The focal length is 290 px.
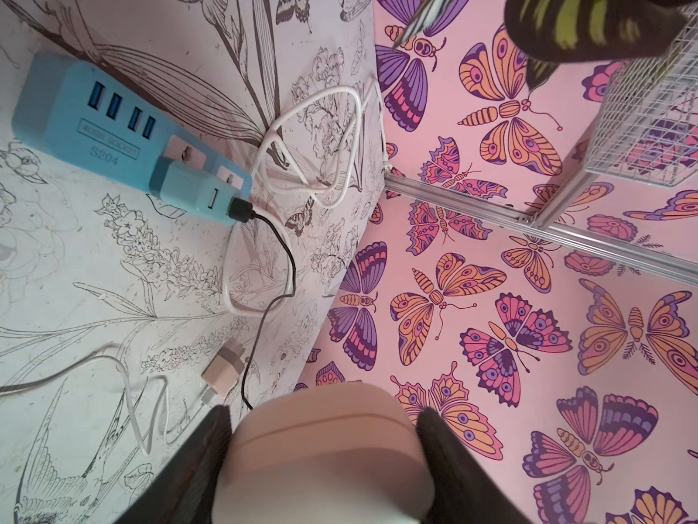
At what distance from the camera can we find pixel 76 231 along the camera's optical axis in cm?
17.7

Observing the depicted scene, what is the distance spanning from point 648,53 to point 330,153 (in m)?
0.411

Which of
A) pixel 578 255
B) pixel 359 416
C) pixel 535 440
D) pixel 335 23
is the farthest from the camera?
pixel 578 255

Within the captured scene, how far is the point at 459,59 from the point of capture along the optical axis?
508 mm

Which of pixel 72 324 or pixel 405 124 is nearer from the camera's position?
pixel 72 324

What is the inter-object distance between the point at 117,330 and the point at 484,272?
0.769 m

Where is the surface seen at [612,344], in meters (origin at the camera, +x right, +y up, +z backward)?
(0.561, -0.164, -0.687)

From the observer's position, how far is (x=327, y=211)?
1.786ft

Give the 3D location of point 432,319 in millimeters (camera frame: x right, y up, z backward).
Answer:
(207, -136, -765)

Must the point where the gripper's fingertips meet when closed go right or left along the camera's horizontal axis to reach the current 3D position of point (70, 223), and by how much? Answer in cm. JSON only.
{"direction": "left", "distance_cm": 17.1}

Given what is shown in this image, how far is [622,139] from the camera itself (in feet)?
1.547

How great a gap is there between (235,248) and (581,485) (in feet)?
2.525

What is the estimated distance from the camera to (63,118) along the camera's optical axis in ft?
0.430

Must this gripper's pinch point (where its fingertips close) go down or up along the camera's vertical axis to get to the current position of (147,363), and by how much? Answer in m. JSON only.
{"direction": "down", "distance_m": 0.043}

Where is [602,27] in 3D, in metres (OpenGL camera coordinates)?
(0.089, 0.078, -0.111)

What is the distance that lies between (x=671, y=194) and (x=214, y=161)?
0.774 m

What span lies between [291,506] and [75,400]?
9.89 inches

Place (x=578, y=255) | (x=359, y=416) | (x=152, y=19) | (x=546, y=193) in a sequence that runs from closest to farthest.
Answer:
(x=359, y=416)
(x=152, y=19)
(x=546, y=193)
(x=578, y=255)

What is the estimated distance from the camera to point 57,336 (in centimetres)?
18.7

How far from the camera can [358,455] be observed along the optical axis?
0.232 feet

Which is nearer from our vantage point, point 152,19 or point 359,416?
point 359,416

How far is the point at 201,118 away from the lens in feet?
0.773

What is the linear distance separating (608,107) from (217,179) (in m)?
0.571

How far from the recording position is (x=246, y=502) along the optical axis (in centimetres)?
7.1

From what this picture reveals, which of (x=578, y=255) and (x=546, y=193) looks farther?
(x=578, y=255)

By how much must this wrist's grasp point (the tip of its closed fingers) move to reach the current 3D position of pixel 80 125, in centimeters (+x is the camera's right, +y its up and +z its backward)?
(-13.0, 11.5, -4.2)

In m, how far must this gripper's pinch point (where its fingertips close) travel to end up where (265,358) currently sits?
0.455
